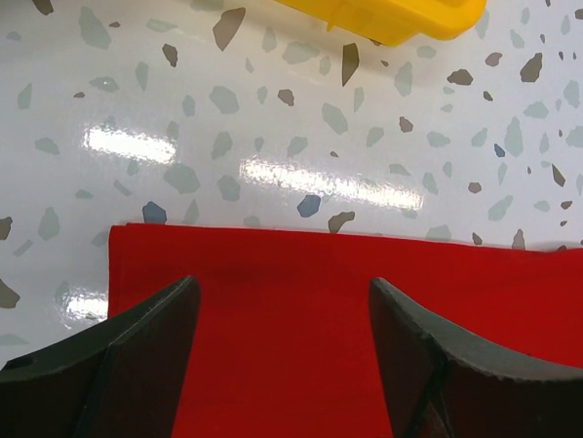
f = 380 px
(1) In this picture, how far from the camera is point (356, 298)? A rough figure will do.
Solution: About 24 cm.
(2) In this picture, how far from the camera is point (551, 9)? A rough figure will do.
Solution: About 26 cm.
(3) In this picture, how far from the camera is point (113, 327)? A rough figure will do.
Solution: About 9 cm.
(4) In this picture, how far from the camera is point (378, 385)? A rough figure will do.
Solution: About 24 cm.
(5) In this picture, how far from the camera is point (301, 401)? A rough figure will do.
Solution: About 23 cm.
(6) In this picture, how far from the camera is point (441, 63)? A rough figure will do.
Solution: About 24 cm.
